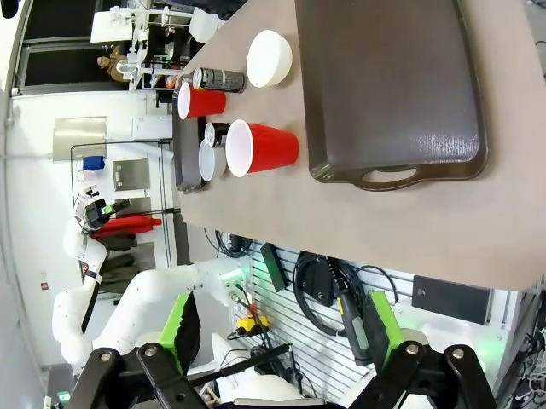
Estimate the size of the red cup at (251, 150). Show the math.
Actual size ≈ 13.0 cm
Opposite edges: (226, 145), (295, 161)
Apparent size = √((295 − 226)² + (161 − 145)²) = 71 px
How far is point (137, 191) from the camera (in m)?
3.651
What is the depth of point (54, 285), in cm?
324.4
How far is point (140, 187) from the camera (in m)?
3.656
